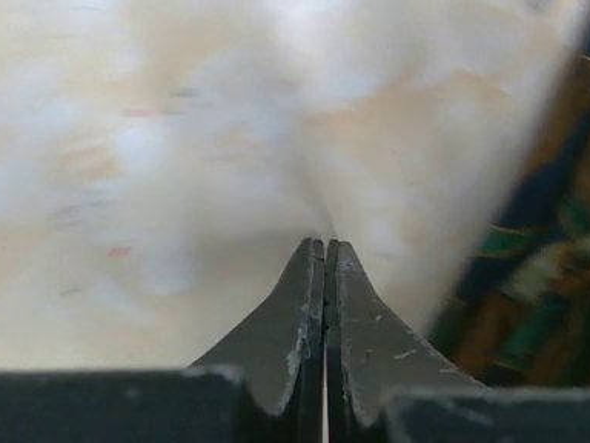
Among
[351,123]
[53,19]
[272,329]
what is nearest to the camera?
[272,329]

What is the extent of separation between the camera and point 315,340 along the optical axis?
0.311ft

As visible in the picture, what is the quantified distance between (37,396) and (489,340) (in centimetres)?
14.3

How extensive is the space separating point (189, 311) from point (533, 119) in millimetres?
96

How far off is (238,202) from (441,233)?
5.2 centimetres

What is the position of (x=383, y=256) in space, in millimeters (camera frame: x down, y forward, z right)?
(8, 160, 21)

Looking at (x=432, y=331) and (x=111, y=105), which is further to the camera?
(x=432, y=331)

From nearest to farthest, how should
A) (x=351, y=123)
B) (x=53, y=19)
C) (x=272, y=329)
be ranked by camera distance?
1. (x=272, y=329)
2. (x=53, y=19)
3. (x=351, y=123)

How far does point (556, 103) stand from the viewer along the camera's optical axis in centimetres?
16.4

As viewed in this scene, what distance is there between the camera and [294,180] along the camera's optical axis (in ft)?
0.489

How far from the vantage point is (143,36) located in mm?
132

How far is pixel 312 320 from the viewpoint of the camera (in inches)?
3.98

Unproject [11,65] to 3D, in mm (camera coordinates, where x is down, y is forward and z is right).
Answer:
(-30, 127, -54)

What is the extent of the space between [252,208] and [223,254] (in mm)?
12

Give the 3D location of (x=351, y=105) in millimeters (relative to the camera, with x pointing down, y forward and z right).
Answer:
(-26, 149, 13)

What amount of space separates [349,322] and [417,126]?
0.070 metres

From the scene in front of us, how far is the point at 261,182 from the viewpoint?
14.7cm

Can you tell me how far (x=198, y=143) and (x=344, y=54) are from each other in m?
0.038

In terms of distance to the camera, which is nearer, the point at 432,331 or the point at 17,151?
the point at 17,151

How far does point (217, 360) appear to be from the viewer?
0.280 ft

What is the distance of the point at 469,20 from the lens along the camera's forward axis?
6.00 inches

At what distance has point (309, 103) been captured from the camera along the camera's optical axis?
5.74 inches

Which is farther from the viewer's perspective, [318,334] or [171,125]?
[171,125]
